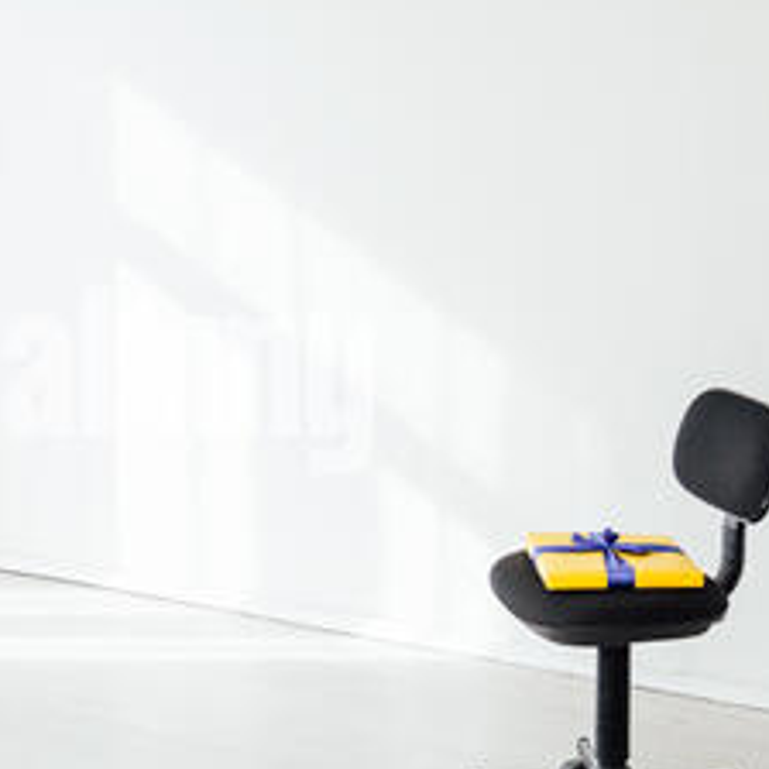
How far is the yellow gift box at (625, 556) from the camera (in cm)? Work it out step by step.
Edges: (530, 562), (692, 557)
Real size ≈ 27.7 cm
Size in the image = √((692 - 530)² + (562 - 557)²) = 162 px
Focal length ≈ 1620 px
Depth = focal length · real size / size in the image = 1620 · 27.7 / 162 = 277.0 cm
